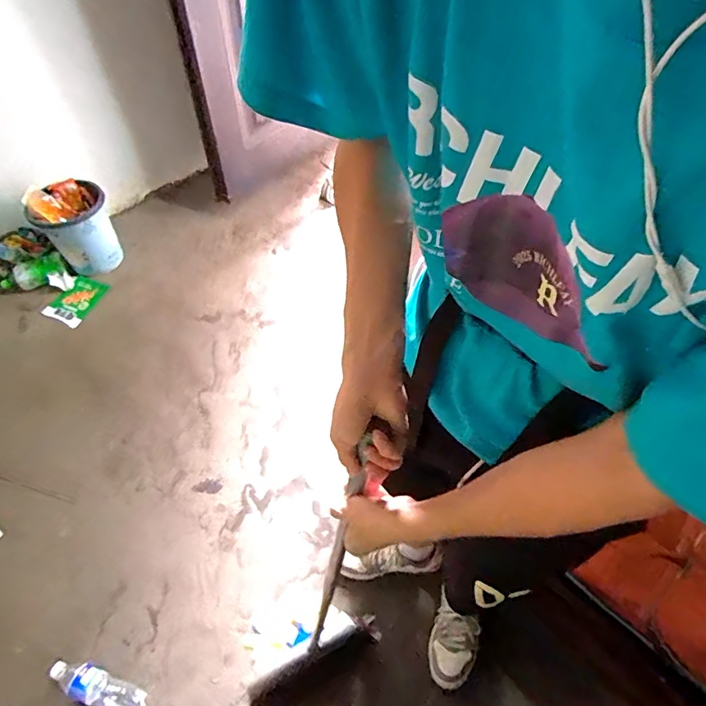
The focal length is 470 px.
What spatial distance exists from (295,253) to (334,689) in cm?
131.5

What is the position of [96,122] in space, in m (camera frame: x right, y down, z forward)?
(-0.890, -0.799, 1.623)

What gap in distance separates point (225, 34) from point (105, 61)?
0.519 metres

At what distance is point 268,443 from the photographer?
1.321 metres

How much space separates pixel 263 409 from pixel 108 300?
2.240ft

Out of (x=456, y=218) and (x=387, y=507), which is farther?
(x=387, y=507)

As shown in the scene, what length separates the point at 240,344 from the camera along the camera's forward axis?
1525 millimetres

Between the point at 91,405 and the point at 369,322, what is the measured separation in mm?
1258

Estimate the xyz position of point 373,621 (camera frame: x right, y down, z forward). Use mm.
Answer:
(47, 632, 1104)

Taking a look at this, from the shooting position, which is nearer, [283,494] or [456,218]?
[456,218]

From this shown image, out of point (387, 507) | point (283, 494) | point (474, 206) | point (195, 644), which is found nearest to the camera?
point (474, 206)

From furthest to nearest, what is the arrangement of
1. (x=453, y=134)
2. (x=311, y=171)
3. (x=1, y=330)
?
(x=311, y=171) → (x=1, y=330) → (x=453, y=134)

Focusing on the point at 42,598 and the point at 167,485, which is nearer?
the point at 42,598

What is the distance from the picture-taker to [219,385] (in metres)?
1.442

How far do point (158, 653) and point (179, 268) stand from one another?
1160 millimetres

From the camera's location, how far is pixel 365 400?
0.429 metres

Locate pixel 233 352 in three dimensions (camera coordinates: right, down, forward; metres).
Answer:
(-0.385, -0.001, 1.507)

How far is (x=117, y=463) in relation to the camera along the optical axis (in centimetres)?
129.2

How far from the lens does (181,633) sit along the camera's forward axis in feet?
3.512

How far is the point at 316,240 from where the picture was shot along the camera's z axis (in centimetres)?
173.4

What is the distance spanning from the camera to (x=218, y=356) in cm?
149.4

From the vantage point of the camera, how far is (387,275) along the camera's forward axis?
0.424 meters

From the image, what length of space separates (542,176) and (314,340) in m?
1.287
